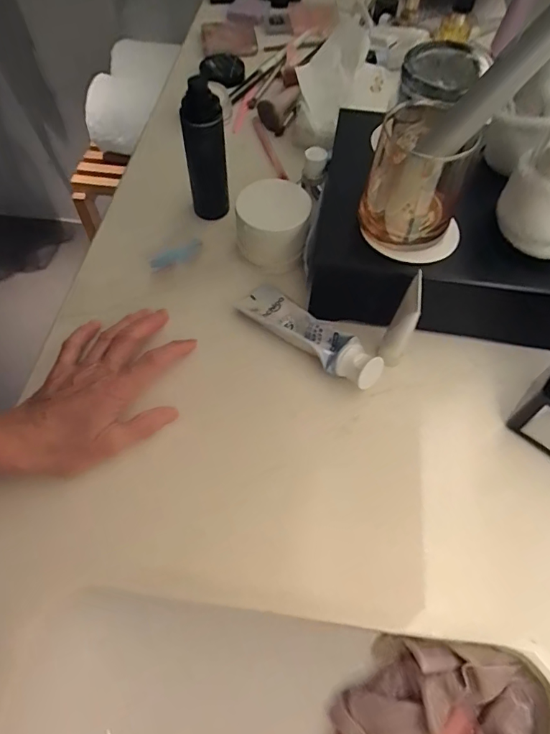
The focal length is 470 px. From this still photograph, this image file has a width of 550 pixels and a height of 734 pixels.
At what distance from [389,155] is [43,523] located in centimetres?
37.6

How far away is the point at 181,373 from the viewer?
40.5 cm

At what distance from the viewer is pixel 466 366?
0.42m

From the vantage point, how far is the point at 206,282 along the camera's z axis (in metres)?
0.46

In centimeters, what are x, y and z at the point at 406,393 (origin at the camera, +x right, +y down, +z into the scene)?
(11.3, 2.3, 40.5)

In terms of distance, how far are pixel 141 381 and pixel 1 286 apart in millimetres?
1543

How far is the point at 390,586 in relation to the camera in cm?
34.1

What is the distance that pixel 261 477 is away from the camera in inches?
15.08

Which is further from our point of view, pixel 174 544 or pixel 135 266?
pixel 135 266

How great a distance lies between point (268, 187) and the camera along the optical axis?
46.1 cm

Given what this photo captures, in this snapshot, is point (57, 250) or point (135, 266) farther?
point (57, 250)

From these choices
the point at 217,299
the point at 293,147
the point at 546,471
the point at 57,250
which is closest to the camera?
the point at 546,471

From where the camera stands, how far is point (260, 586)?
1.103 ft

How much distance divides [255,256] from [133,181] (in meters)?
0.17

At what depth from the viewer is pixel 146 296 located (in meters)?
0.45

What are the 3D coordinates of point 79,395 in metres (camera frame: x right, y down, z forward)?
(-0.153, 0.022, 0.367)

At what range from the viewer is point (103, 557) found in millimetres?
339

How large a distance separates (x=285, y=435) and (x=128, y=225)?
297 mm

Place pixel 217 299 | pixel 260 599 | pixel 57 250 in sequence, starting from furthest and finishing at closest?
pixel 57 250
pixel 217 299
pixel 260 599

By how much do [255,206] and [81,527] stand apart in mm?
323

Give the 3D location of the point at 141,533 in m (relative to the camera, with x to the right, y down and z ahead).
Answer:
(-0.100, 0.125, 0.352)

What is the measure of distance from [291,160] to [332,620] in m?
0.53
